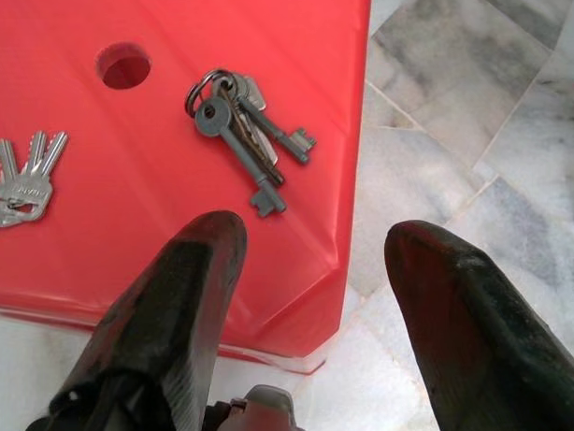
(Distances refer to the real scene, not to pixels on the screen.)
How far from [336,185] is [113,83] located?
13.7cm

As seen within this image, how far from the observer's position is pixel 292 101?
7.53 inches

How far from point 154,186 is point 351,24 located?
0.142 meters

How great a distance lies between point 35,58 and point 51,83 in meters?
0.022

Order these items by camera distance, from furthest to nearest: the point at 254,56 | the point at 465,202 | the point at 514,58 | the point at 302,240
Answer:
the point at 514,58 → the point at 465,202 → the point at 254,56 → the point at 302,240

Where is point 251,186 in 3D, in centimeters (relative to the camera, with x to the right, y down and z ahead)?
(-1.7, -1.4, 17.6)

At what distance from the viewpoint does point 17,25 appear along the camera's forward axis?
0.708ft

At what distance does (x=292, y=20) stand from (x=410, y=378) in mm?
517

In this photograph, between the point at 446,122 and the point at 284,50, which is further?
the point at 446,122

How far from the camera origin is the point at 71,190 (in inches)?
7.04

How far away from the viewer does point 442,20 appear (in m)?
0.769

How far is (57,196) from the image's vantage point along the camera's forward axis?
0.178m

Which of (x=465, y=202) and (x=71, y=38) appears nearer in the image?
(x=71, y=38)

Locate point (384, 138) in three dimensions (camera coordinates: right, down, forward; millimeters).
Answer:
(177, -139, 678)

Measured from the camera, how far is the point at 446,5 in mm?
781

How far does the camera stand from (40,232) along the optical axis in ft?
0.568

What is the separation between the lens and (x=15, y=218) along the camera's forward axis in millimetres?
173

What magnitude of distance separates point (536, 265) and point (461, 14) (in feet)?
1.745

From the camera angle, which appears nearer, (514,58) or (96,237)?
(96,237)

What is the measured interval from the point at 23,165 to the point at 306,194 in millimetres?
140

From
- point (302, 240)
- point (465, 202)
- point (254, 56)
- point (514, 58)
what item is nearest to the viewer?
point (302, 240)

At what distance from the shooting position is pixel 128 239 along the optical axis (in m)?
0.169

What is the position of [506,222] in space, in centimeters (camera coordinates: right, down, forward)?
(36.9, 1.3, 62.8)
